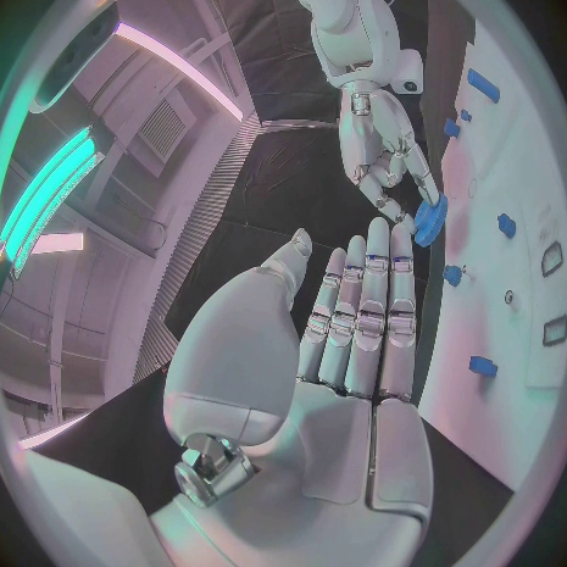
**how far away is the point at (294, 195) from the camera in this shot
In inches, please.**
37.1 inches

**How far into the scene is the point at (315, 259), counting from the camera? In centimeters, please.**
78.3 centimeters

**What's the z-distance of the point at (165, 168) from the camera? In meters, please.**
1.514 meters

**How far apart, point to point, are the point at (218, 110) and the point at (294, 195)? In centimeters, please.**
190.7 centimeters

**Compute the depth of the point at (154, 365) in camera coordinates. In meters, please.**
1.047 meters

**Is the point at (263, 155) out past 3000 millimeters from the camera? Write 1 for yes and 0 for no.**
0

